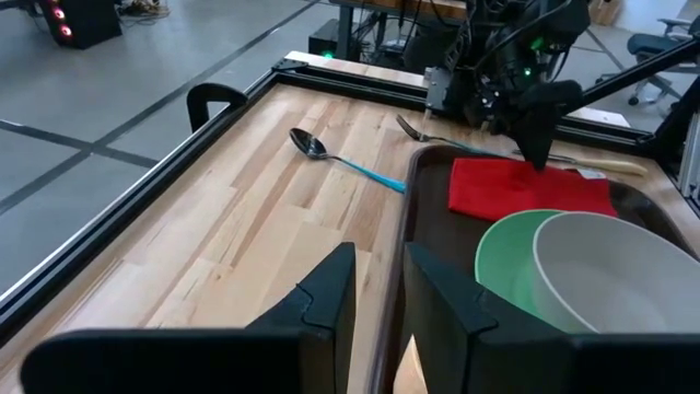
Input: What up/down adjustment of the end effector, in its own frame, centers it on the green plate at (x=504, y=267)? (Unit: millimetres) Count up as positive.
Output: -149
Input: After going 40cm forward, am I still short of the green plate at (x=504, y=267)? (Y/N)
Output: N
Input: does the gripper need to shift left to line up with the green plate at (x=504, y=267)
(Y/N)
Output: N
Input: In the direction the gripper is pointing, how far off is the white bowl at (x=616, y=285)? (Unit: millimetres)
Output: 234
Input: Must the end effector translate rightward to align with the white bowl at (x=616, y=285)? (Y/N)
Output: Y
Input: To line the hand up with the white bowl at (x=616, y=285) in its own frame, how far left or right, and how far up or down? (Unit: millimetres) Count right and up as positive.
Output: [278, -163]
